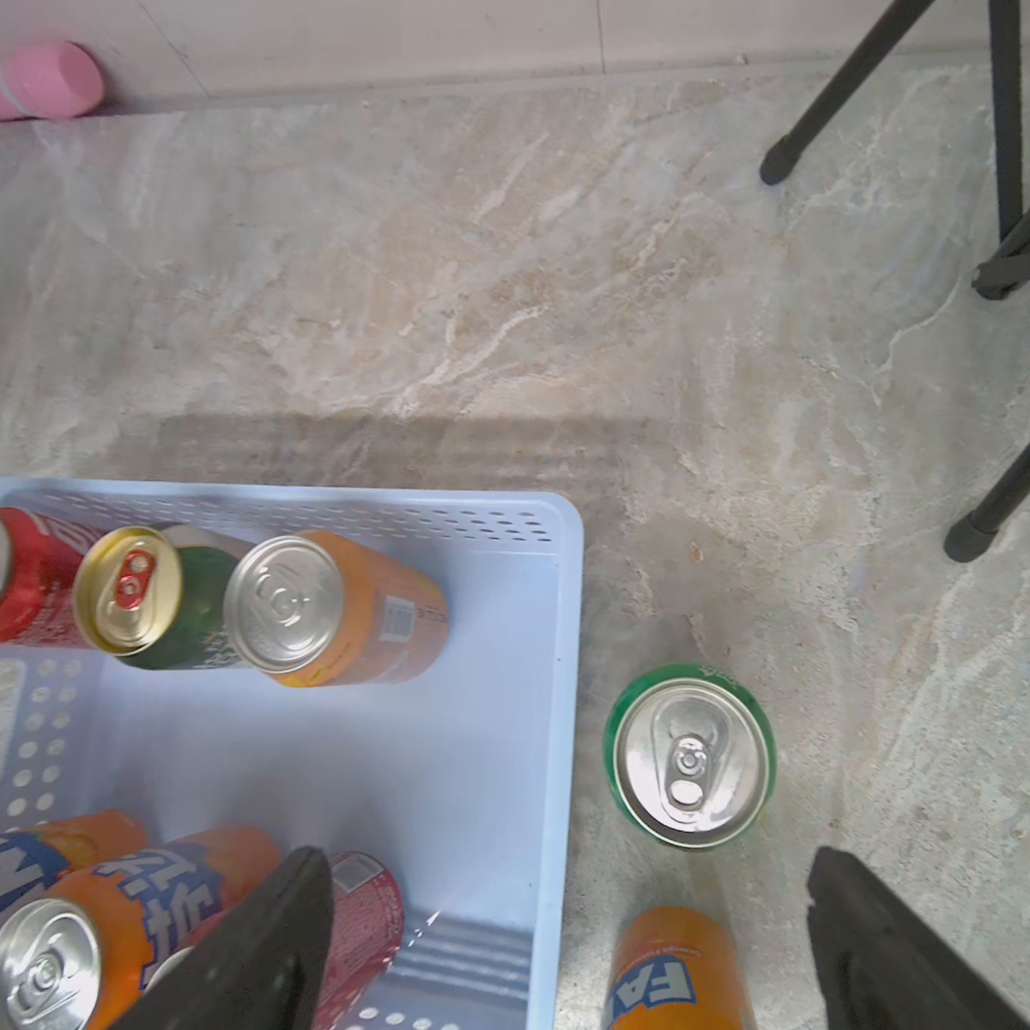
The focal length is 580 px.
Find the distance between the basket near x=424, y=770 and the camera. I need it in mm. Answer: The camera is 335 mm from the basket near x=424, y=770.
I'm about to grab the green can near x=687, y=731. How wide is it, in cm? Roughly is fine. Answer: I'd put it at 6 cm.
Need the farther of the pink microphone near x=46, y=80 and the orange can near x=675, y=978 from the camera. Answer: I think the pink microphone.
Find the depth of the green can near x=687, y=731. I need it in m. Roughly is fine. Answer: About 0.21 m from the camera.
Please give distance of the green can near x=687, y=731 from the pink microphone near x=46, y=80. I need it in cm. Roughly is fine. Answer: I'd say 64 cm.
